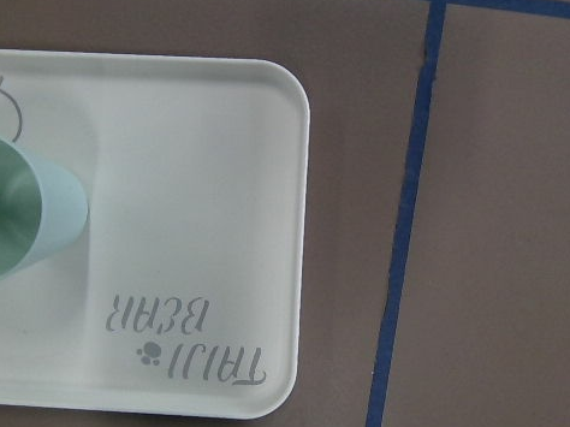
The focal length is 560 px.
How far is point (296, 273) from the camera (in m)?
0.353
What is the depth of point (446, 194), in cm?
35.0
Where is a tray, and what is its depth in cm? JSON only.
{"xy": [166, 314], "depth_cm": 35.8}
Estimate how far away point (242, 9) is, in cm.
34.5
